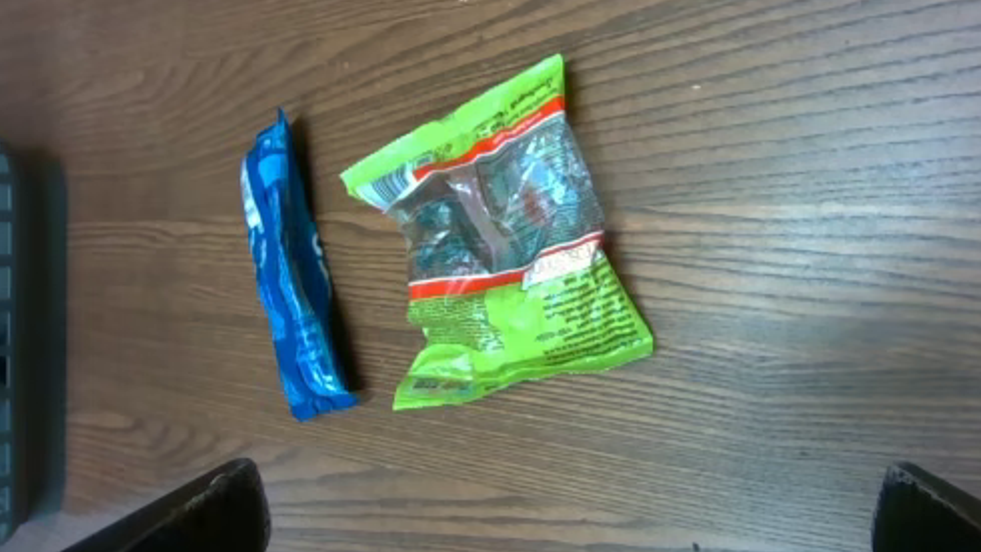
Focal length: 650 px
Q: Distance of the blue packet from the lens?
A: 40.0 cm
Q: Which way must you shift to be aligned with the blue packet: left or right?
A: left
